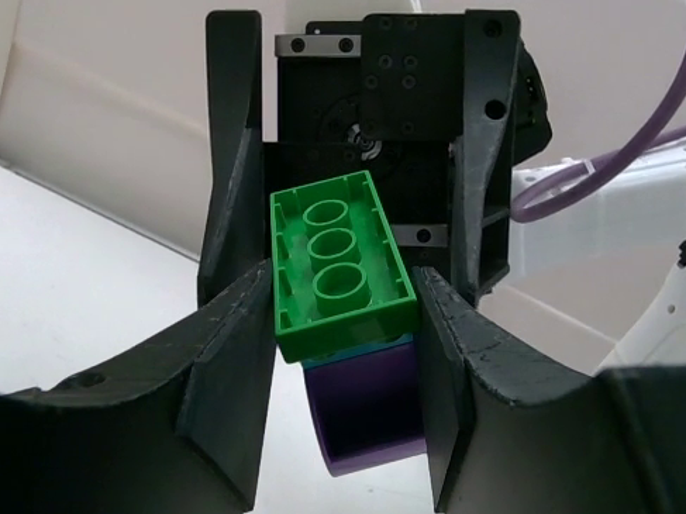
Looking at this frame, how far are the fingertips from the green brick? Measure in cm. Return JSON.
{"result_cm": 2.0}
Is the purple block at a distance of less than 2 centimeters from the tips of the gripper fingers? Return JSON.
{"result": false}
